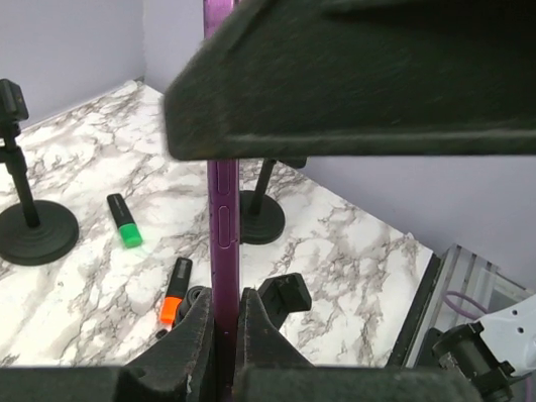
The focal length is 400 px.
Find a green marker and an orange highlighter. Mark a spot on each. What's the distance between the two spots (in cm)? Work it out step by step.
Green marker: at (123, 219), depth ≈ 59.3 cm
Orange highlighter: at (180, 278), depth ≈ 55.0 cm
Gap across the image ≈ 12.5 cm
Depth gap = 59.3 − 55.0 = 4.3 cm
Distance = √(gap across the image² + depth gap²) = √(12.5² + 4.3²) = 13.2 cm
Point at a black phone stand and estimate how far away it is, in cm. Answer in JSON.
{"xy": [34, 232], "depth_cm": 53.9}
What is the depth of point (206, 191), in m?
0.692
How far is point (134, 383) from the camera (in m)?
0.040
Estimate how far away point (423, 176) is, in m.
0.683
